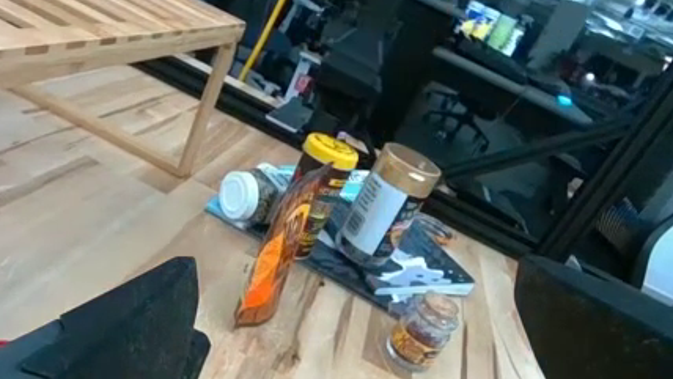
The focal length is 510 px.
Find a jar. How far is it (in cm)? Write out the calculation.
Pixel: (426, 326)
Edges: (402, 367), (444, 295)
Apparent size = √((444 − 402)² + (367 − 295)²) = 83 px
True size ≈ 6.7 cm
Distance from the camera = focal length × true size / apparent size = 510 × 6.7 / 83 = 41.2 cm
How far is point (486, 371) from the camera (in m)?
0.451
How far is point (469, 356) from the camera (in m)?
0.461
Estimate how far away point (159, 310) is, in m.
0.086
